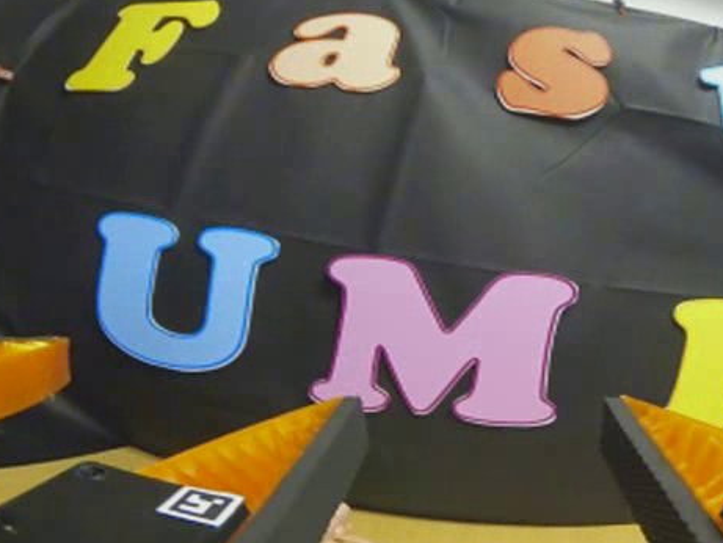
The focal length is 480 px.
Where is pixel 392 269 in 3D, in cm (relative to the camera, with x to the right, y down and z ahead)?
(4.5, -0.4, 69.2)

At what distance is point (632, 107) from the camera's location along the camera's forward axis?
0.660 metres

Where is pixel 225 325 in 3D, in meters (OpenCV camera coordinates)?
(-0.227, 0.100, 0.745)

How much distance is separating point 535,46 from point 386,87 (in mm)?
280

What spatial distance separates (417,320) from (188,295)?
1.319 feet

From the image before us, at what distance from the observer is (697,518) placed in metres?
0.062

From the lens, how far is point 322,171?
2.415 ft

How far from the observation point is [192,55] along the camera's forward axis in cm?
73.7

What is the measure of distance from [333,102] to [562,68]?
0.400 meters

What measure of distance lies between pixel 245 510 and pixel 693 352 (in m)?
0.766

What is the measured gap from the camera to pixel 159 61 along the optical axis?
716mm

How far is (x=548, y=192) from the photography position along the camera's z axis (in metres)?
0.669

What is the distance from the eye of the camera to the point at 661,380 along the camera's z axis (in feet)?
2.036

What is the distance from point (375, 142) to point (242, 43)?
0.360m

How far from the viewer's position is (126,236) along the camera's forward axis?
0.733 m

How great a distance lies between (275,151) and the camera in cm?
75.6

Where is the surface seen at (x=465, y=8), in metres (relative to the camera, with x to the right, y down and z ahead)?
(0.161, -0.552, 0.739)

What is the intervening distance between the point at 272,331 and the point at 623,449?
66.0 cm
